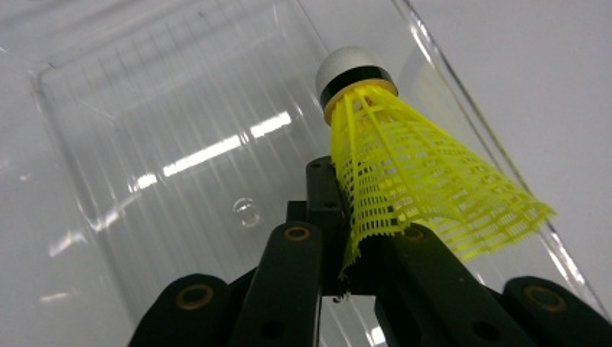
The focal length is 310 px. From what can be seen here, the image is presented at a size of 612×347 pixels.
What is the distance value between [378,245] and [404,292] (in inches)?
0.59

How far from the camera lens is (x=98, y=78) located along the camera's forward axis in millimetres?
171

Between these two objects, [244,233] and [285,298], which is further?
[244,233]

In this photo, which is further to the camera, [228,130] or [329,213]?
[228,130]

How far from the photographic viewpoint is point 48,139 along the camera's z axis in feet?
0.55

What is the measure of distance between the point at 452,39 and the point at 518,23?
3.7 centimetres

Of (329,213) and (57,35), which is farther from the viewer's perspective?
(57,35)

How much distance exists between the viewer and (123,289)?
0.15m

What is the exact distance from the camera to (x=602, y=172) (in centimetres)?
15.5

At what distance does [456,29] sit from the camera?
167 millimetres

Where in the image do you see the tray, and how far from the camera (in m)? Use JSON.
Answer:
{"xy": [166, 145], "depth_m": 0.164}

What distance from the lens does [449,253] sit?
0.222ft

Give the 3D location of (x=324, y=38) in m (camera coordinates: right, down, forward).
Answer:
(0.010, -0.073, 0.169)

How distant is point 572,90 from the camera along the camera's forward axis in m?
0.16

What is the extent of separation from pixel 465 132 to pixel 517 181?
35mm

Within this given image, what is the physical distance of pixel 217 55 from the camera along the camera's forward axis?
0.17 meters

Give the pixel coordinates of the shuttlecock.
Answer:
[404,181]

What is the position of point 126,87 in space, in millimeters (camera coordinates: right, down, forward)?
(-98, -47, 169)

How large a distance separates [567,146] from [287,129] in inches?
5.60
